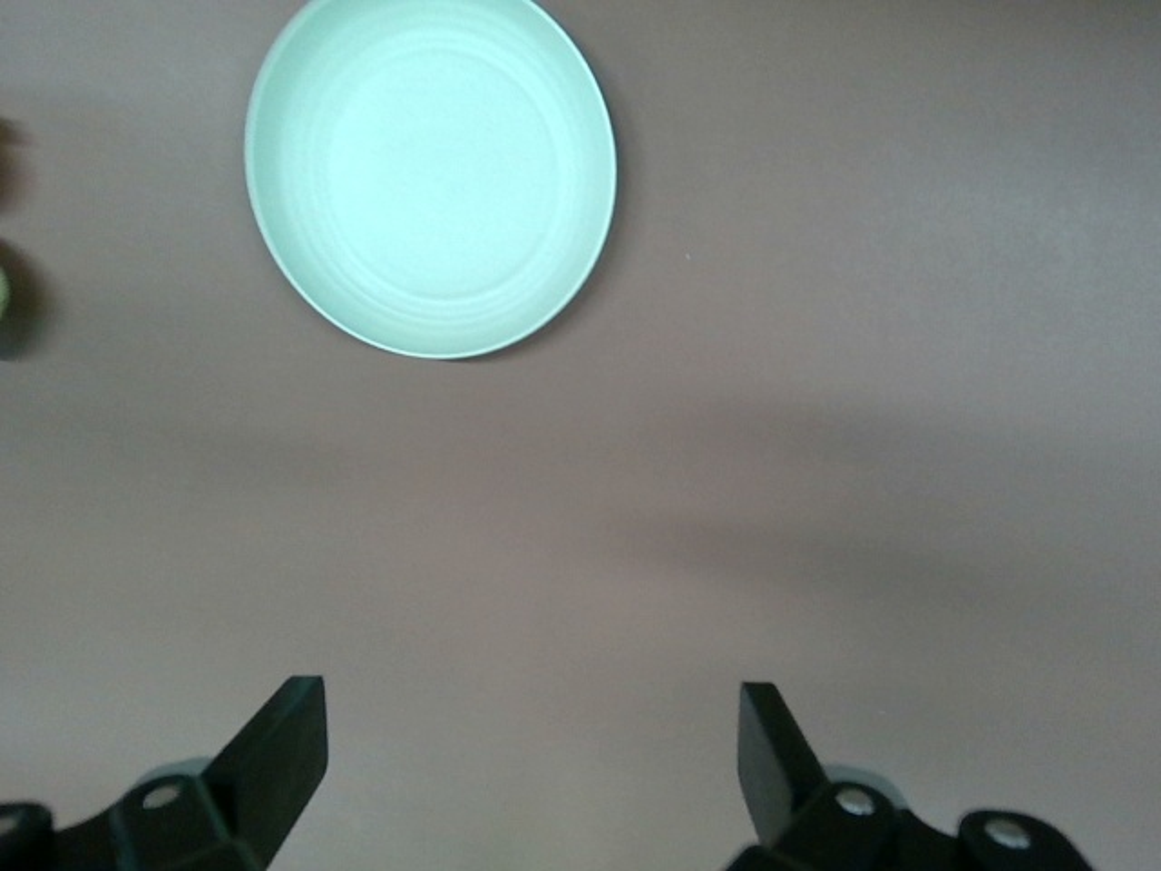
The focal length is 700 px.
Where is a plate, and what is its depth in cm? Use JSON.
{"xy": [432, 153], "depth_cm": 44.6}
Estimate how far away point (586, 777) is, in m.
0.56
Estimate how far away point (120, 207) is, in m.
0.47
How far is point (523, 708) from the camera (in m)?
0.55
